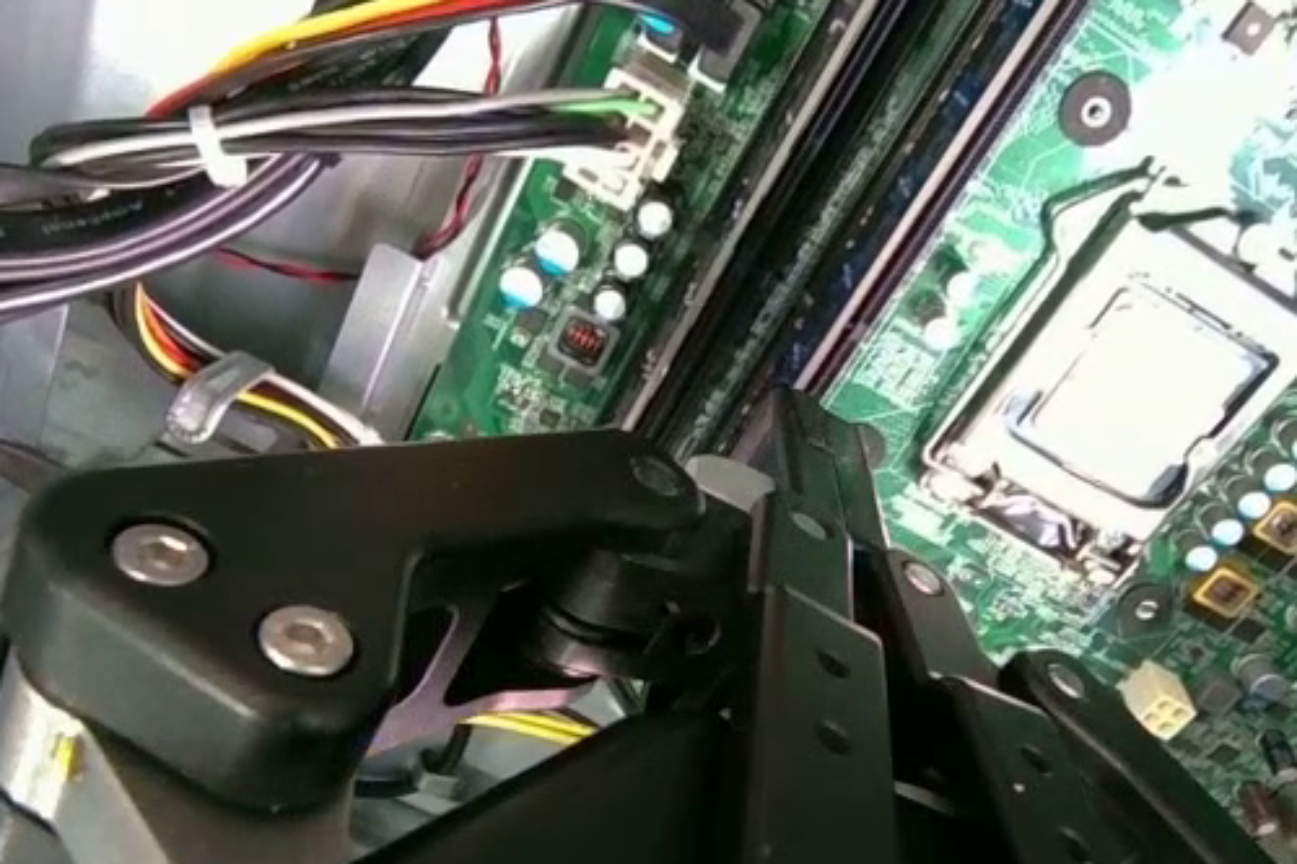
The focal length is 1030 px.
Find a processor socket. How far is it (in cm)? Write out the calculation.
Position in the image: (1150, 346)
Edges: (1044, 546), (1218, 216)
Span in the image = sqrt((1218 - 1044)**2 + (546 - 216)**2) = 373 px
True span ~ 7.1 cm
Depth = focal length * true span / span in the image = 1030 * 7.1 / 373 = 19.6 cm
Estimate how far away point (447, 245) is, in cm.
20.2
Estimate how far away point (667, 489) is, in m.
0.115
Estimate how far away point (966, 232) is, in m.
0.186
